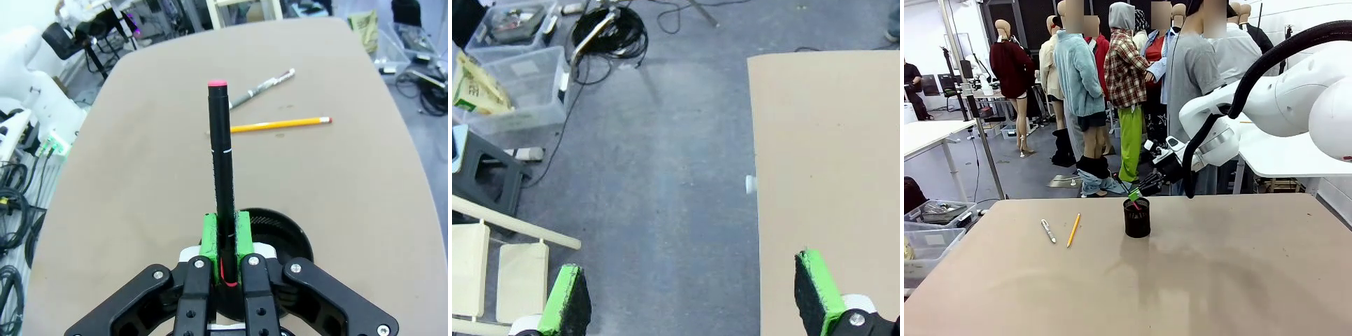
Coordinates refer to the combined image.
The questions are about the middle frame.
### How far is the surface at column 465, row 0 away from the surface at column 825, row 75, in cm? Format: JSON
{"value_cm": 210.7}

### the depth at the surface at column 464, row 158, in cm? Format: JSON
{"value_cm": 123.7}

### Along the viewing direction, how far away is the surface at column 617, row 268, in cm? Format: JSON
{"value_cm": 145.0}

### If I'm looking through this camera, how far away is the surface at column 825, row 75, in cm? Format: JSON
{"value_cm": 58.0}

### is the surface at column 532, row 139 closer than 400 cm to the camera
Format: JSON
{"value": true}

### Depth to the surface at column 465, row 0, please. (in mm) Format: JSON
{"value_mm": 1860}

